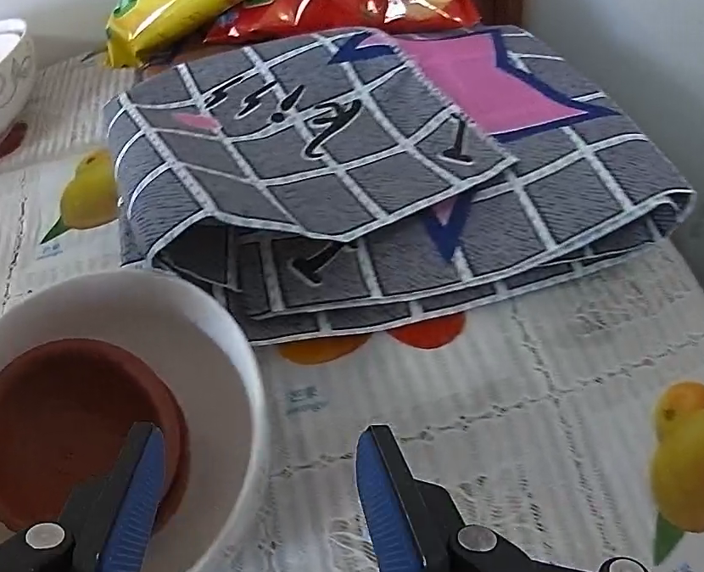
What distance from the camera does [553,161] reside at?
0.752ft

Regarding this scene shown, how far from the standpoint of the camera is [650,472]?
175 millimetres

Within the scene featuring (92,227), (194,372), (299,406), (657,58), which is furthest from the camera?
(657,58)

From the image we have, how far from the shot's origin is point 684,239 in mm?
372

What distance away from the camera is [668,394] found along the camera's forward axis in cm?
19.5

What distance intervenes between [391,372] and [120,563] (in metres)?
0.147

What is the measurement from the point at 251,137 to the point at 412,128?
0.264 feet

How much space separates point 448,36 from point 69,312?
264 millimetres

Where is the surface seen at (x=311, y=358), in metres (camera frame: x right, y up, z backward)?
(-0.016, -0.030, -0.212)

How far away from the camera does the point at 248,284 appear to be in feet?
0.675

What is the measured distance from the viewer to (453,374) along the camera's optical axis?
0.677 feet

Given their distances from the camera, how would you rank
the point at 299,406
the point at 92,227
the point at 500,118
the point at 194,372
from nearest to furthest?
the point at 194,372 < the point at 299,406 < the point at 500,118 < the point at 92,227

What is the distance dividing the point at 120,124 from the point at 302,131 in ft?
0.304

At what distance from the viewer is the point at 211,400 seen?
0.514ft

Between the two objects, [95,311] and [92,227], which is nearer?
[95,311]

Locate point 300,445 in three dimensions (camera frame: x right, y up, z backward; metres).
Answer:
(-0.018, -0.060, -0.191)

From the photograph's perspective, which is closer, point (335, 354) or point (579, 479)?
point (579, 479)

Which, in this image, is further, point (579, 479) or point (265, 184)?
point (265, 184)

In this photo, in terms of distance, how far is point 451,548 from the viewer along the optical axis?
7.6 cm

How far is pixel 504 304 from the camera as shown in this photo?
22.4 cm

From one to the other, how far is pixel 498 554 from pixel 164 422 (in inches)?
4.57

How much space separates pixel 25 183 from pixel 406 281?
25.1 centimetres

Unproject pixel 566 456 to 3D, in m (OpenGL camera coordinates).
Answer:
(0.085, -0.063, -0.183)
